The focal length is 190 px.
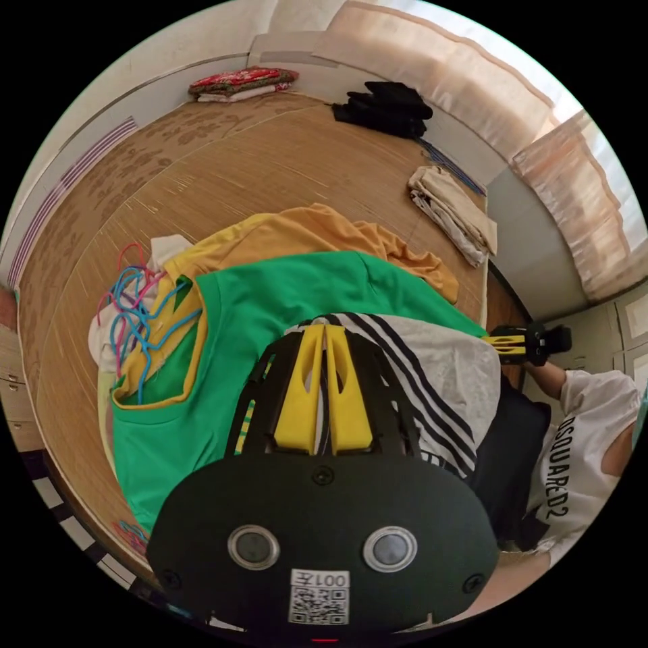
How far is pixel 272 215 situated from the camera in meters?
0.297

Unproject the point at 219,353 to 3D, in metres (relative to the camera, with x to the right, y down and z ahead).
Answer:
(-0.138, 0.030, 0.219)

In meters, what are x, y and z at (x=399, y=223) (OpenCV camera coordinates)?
(0.202, -0.296, 0.458)

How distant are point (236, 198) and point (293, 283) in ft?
1.081

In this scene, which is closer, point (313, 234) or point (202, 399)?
point (202, 399)

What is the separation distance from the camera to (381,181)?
19.50 inches

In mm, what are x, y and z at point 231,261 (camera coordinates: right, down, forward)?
(-151, -107, 265)

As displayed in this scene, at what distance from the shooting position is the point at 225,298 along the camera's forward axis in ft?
0.740

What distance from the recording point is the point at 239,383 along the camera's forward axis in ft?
0.705

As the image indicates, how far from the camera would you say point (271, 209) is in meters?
0.380

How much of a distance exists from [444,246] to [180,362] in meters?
0.692

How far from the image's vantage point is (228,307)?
0.229 meters

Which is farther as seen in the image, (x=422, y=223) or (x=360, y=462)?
(x=422, y=223)

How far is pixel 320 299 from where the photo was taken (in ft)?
0.838

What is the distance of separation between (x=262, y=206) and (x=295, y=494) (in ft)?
1.624

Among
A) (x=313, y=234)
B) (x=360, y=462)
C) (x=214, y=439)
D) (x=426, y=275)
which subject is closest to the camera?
(x=360, y=462)

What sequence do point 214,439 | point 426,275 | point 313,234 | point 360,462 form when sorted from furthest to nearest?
point 426,275, point 313,234, point 214,439, point 360,462

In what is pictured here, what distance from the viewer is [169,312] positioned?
0.763ft

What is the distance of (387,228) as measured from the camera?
1.443 ft

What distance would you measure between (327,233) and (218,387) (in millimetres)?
289

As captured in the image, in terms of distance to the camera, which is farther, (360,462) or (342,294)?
(342,294)

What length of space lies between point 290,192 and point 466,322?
0.529 m

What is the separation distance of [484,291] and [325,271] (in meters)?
0.556
